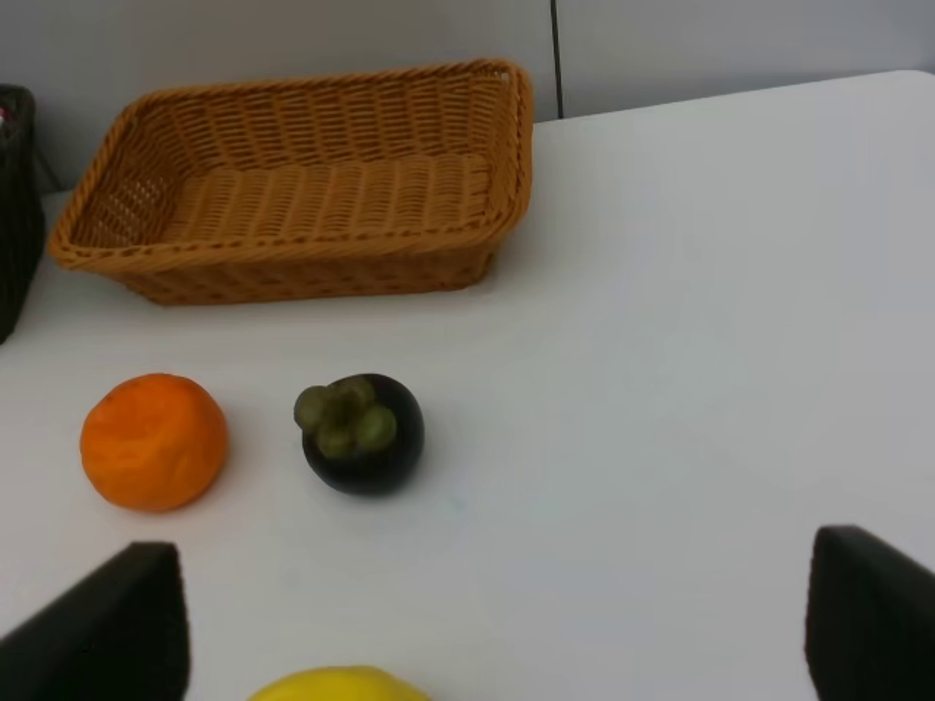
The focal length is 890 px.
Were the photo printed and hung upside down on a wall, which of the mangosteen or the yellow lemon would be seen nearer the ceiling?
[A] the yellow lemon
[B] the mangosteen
[A]
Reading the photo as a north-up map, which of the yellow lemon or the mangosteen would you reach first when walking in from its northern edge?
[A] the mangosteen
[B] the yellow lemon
[A]
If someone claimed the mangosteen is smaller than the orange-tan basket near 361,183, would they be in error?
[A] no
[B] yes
[A]
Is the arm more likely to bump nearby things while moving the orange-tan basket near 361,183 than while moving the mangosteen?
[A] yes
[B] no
[A]
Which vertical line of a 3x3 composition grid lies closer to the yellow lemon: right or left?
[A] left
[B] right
[A]
